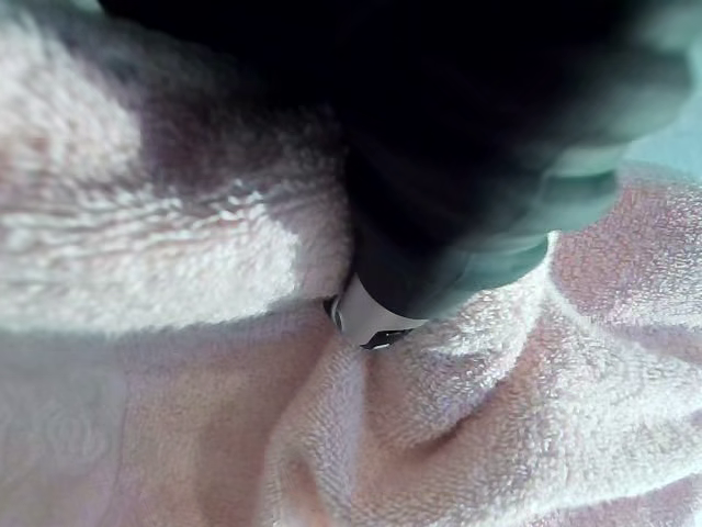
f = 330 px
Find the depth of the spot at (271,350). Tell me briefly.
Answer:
About 0.109 m from the camera.
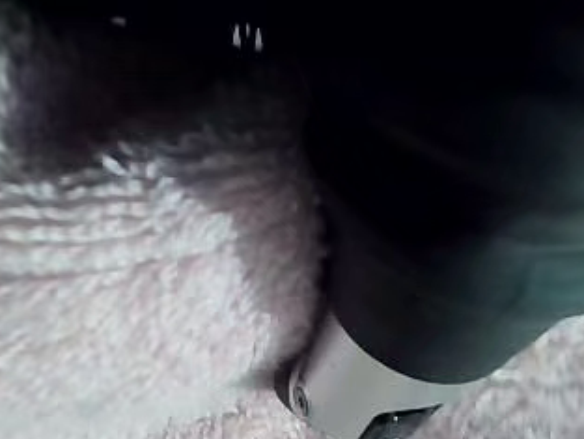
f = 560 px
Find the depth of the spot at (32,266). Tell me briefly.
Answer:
About 0.094 m from the camera.
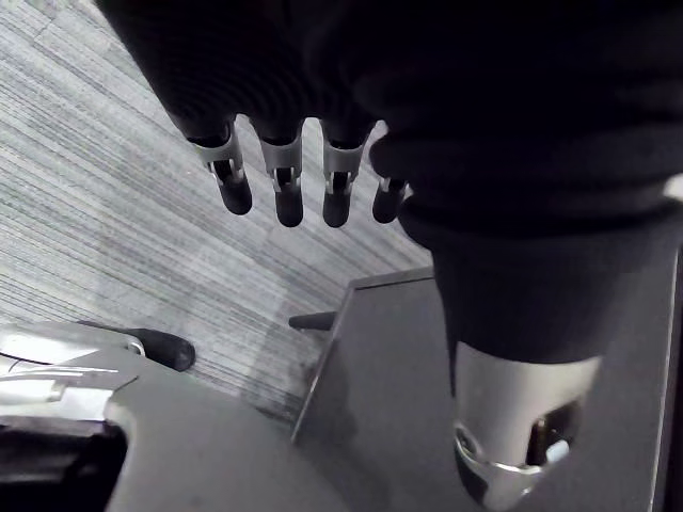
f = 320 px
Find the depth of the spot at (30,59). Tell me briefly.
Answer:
About 0.484 m from the camera.
